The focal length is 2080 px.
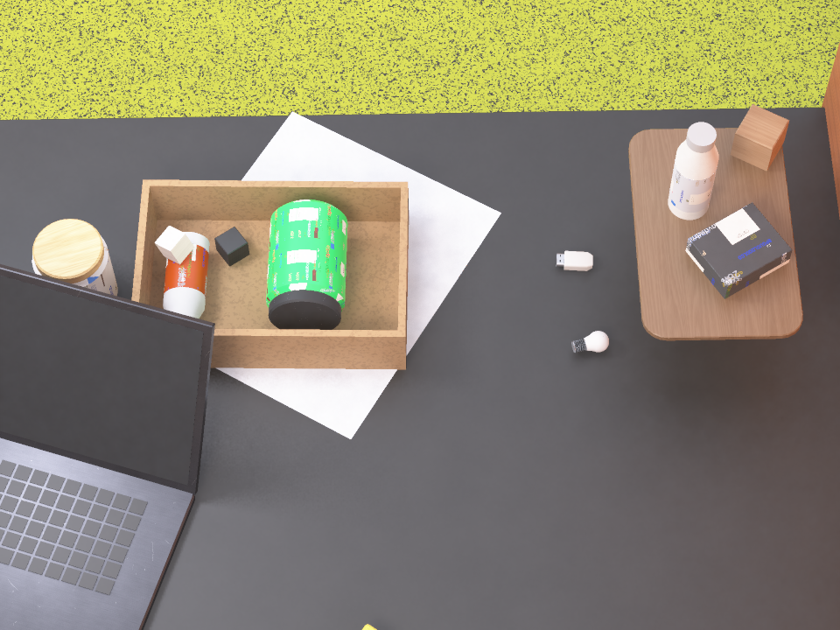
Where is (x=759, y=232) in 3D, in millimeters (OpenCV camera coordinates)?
(362, -88, 2218)

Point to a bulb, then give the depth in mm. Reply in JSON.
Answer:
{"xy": [591, 342], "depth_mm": 2310}

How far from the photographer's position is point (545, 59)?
11.319ft

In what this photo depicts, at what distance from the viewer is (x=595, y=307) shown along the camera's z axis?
2355mm

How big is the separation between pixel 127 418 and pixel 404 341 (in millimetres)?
309

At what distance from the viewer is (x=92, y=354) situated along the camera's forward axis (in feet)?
7.132

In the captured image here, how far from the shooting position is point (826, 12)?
11.465 feet

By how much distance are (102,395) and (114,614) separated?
229 mm

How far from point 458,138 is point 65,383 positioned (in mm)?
573

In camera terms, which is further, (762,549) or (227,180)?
(227,180)

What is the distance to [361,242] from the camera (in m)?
2.395

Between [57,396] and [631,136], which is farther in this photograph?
[631,136]

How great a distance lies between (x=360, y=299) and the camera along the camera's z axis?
2.358 meters

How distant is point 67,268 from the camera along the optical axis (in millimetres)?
2263

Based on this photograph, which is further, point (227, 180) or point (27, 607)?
point (227, 180)

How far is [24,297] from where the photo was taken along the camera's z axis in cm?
216.1

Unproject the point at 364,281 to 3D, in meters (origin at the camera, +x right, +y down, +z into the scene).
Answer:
(-0.063, -0.038, 2.370)

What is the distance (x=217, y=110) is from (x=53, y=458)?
125.3 cm
